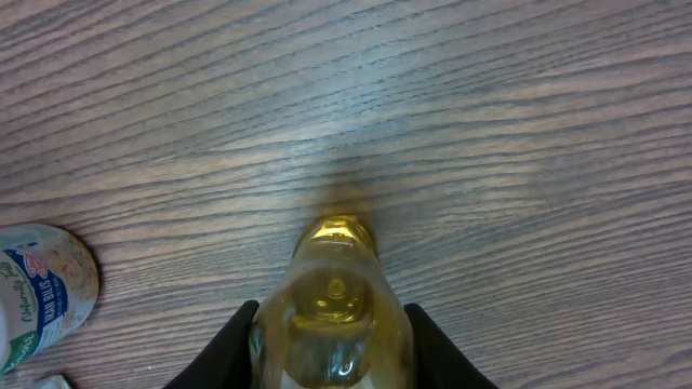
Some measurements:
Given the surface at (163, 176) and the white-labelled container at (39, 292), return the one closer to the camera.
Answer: The white-labelled container at (39, 292)
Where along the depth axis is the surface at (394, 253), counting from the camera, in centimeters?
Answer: 19.3 cm
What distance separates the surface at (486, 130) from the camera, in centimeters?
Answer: 18.6 cm
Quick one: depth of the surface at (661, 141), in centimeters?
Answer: 18.3 cm
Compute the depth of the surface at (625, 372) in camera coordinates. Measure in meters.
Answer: 0.195 m
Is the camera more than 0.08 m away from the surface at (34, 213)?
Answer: Yes
